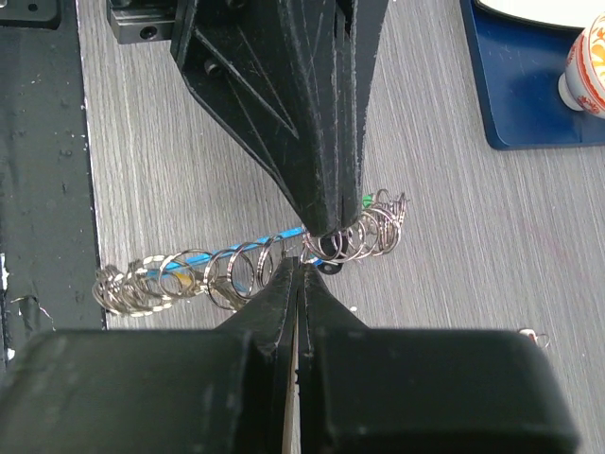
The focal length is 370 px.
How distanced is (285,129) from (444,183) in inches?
10.69

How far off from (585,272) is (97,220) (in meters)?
0.466

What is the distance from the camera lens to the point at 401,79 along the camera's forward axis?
1.164 feet

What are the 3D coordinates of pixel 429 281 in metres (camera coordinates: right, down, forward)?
(0.114, 0.050, 0.336)

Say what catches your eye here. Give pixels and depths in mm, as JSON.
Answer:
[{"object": "blue mat", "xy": [529, 95], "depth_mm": 392}]

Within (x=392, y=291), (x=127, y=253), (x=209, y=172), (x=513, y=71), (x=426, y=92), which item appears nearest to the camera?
(x=127, y=253)

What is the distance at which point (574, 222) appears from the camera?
391mm

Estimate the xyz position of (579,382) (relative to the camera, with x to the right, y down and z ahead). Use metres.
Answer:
(0.275, 0.156, 0.366)

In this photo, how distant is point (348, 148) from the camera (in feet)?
0.392

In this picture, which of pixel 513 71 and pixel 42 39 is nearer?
pixel 42 39

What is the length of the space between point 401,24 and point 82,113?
0.300 m

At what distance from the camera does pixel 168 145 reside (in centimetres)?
28.9

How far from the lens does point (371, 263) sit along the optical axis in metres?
0.323

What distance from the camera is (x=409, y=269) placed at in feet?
1.090

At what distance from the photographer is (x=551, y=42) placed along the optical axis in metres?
0.410

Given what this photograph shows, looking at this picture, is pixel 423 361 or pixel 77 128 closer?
pixel 423 361

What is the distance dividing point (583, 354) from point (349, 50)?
1.379 feet

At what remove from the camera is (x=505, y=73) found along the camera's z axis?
0.386 metres
